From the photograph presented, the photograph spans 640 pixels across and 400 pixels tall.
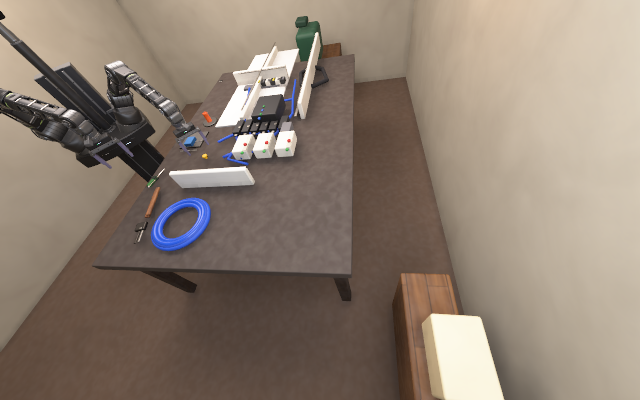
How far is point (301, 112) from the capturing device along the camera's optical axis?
150.4 centimetres

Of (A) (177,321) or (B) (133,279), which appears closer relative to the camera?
(A) (177,321)

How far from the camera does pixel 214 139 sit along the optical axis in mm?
1590

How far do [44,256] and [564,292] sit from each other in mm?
3278

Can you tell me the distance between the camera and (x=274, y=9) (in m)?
2.54

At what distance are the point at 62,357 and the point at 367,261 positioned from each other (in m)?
2.21

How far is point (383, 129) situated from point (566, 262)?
2.02m

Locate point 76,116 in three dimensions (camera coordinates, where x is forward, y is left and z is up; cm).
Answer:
(107.6, 111.9, 38.4)

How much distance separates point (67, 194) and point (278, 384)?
8.104 feet

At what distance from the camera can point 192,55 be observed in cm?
300.4

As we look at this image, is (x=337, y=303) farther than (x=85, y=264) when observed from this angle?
No

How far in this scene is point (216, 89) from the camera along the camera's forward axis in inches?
80.77

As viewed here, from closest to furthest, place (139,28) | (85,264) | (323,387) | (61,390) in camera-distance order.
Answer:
(323,387) < (61,390) < (85,264) < (139,28)

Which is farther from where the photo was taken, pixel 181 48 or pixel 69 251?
pixel 181 48

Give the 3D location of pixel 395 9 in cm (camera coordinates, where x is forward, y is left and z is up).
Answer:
(244.1, -78.8, 198.8)

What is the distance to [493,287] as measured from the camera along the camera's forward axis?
1.03 metres

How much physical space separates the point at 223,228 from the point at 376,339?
1.06m

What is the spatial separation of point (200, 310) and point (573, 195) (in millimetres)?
1984

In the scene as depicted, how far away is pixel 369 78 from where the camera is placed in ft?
9.95

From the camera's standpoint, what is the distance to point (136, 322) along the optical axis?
5.478ft

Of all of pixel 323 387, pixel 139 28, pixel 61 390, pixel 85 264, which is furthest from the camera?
pixel 139 28

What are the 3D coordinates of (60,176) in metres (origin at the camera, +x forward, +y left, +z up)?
(2.083, 2.310, 0.209)

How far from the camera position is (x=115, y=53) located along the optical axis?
2579 millimetres
